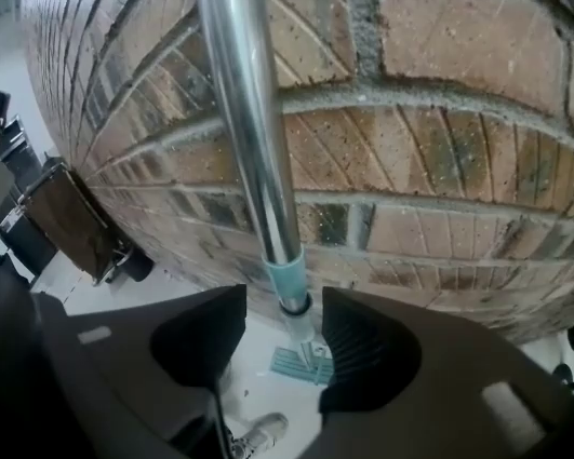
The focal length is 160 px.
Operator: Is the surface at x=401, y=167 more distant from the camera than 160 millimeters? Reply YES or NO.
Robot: NO
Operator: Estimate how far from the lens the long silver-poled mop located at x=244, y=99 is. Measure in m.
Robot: 0.046 meters
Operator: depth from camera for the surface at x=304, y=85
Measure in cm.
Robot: 5.9 centimeters
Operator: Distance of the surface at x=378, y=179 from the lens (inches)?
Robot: 3.3 inches
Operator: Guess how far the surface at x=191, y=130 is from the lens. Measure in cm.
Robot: 9.9 centimeters
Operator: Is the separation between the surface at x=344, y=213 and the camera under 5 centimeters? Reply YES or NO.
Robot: NO
